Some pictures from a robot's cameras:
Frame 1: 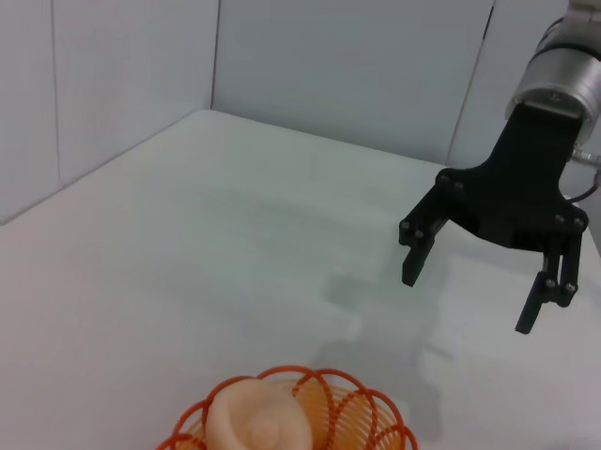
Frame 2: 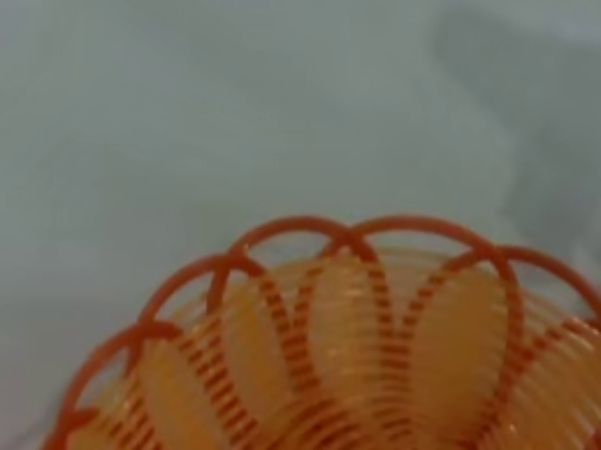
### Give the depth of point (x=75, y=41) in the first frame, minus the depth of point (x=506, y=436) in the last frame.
9.2 inches

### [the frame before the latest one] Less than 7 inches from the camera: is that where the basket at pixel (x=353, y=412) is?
no

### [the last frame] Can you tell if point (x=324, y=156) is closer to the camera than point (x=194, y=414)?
no

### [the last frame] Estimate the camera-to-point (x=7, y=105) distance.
around 15.9 inches

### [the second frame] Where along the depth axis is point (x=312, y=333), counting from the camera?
around 13.1 inches

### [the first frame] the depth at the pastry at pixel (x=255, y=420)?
around 12.3 inches

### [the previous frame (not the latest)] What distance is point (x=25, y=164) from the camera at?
around 21.8 inches

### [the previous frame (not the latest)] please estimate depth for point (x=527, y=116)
around 14.6 inches

